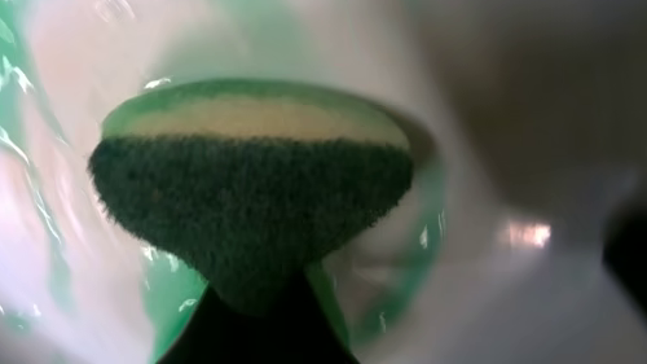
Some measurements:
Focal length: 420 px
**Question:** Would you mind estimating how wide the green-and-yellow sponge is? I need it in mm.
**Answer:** 47 millimeters.

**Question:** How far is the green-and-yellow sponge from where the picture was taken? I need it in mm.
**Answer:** 75 millimeters.

